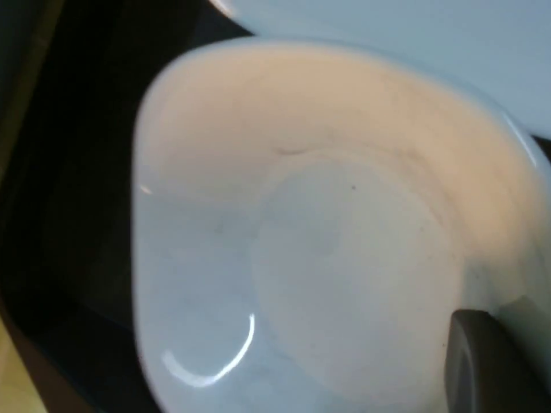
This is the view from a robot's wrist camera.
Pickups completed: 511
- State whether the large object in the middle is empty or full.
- It is empty, apart from a few small marks and specks.
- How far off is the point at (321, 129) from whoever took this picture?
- 12.4cm.
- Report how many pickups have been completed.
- 511 pickups
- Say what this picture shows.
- It shows a close view of a shiny white bowl against a dark background, with part of a gripper at the edge.
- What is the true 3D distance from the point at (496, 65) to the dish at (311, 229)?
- 6.6cm.
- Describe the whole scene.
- A glossy, pale bowl with rounded corners fills most of the view, with warm light on its upper side and a bright curved reflection at the lower left. Part of another pale, smooth object shows at the upper right, and the surroundings are mostly dark. A dark gripper finger reaches in at the lower right.
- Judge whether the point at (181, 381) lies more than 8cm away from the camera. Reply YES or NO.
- YES.
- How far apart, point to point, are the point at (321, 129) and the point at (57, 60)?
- 8.8cm.
